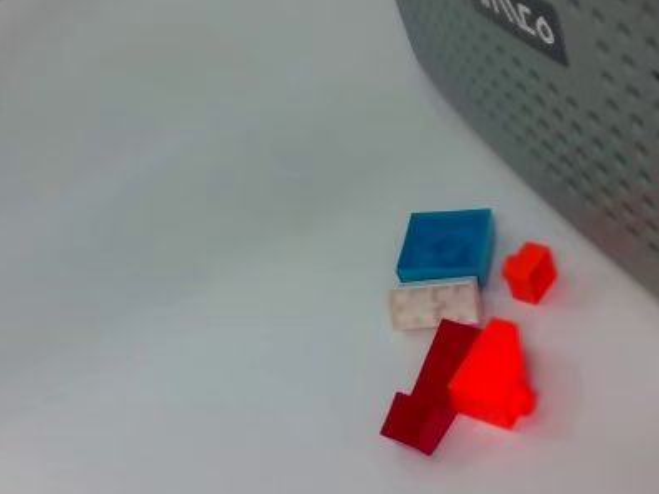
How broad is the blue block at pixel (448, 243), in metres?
0.033m
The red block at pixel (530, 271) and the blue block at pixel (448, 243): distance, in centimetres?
3.8cm
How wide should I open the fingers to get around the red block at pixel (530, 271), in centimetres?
1.9cm
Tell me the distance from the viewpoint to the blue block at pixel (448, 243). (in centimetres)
38.2cm
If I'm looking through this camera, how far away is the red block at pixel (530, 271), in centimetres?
35.2cm
